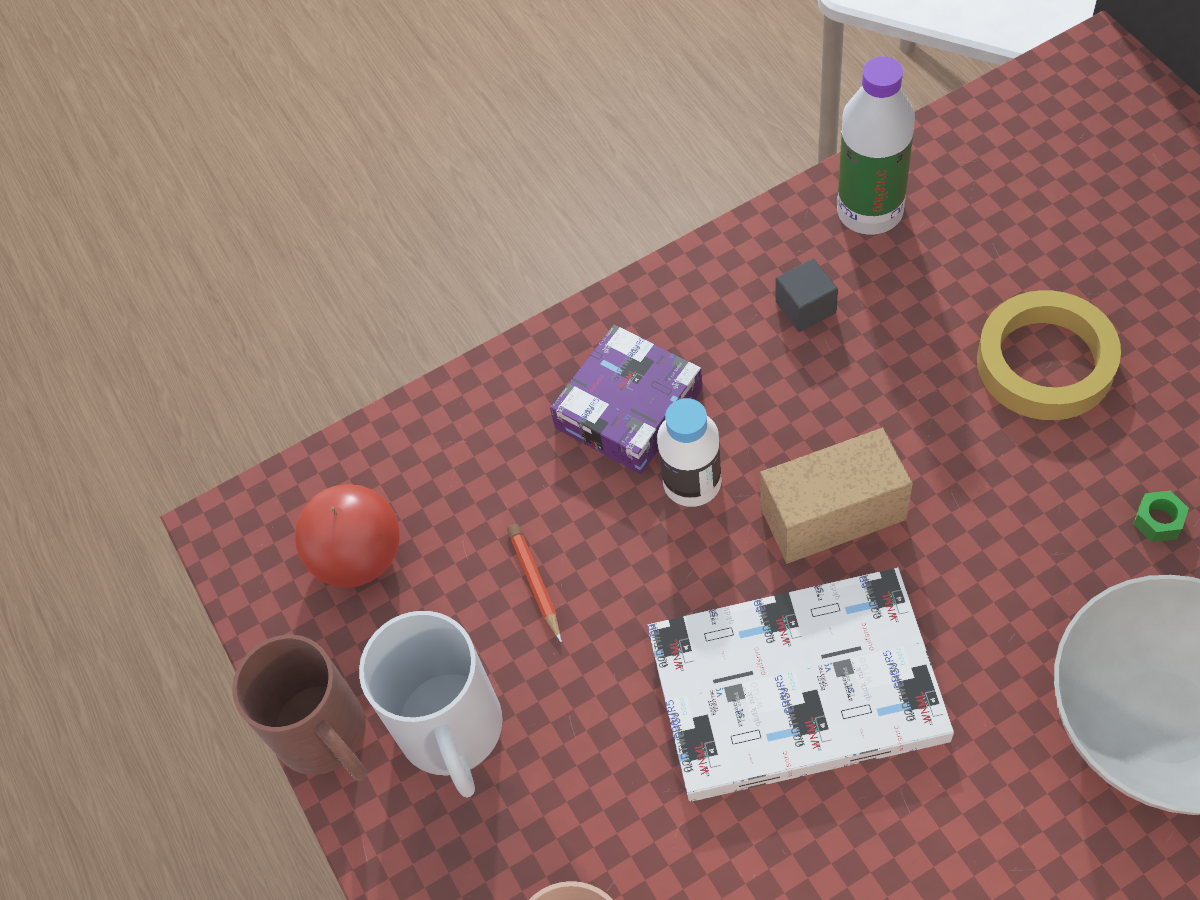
(1) Please report the distance between the lens and the bottle seen at column 875, row 150. Roughly is fine.
Solution: 1.18 m.
(2) Relative to the camera, is the box seen at column 835, row 495 nearer than pixel column 258, row 743? True or false?
Solution: True.
(3) Determine the distance from the mug seen at column 424, row 683 to the box seen at column 835, row 495. Roughly is fine.
Solution: 0.33 m.
(4) Depth of the mug seen at column 424, row 683 from the viewer? Roughly is fine.
Solution: 1.11 m.
